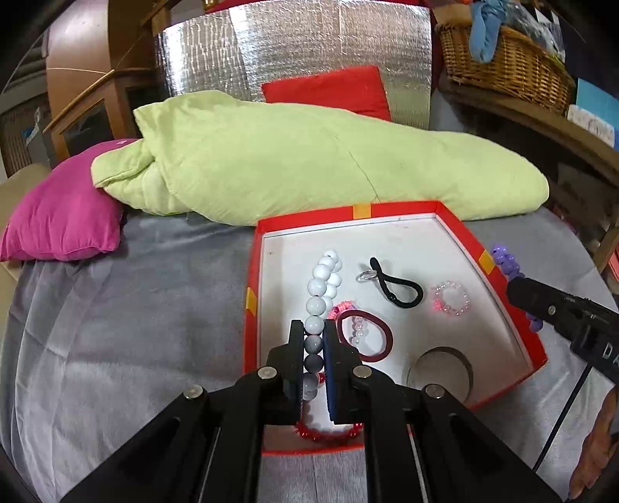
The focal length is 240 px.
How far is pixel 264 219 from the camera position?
0.30 meters

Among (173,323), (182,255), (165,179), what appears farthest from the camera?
(182,255)

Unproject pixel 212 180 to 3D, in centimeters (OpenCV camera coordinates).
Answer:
(-12.3, -10.8, 26.9)

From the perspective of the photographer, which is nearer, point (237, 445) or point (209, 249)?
point (237, 445)

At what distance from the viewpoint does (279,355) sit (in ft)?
0.30

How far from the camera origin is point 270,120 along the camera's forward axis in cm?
27.0

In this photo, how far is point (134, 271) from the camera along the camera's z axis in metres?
0.32

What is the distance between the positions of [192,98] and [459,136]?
0.54m

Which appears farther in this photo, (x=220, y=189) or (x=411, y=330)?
(x=220, y=189)

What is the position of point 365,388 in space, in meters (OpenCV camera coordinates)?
(0.019, 0.041, 0.071)

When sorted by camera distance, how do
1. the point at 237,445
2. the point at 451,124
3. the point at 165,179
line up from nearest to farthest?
1. the point at 237,445
2. the point at 165,179
3. the point at 451,124

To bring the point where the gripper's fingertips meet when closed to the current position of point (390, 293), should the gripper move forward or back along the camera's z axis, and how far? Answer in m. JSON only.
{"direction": "forward", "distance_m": 0.091}

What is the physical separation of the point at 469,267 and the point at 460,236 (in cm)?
4.7

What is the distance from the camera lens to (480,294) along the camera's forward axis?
21.3 centimetres

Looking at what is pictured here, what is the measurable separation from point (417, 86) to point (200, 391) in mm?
988

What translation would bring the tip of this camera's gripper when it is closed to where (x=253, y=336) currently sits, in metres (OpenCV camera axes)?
(-0.049, 0.027, 0.070)

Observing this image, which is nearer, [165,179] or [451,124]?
[165,179]

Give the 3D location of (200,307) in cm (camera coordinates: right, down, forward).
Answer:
(-12.4, 4.8, 24.9)

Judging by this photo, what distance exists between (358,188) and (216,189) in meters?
0.18

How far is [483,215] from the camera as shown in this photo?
0.31m

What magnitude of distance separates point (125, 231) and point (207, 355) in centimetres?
33.0

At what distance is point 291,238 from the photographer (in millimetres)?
305

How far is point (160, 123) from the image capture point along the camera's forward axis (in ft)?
0.89

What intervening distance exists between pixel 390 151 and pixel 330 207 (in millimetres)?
114

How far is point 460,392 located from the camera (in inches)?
5.80

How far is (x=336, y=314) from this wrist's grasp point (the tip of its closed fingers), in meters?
0.09

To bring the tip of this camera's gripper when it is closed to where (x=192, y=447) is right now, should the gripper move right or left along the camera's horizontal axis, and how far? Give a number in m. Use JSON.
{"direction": "left", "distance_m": 0.032}
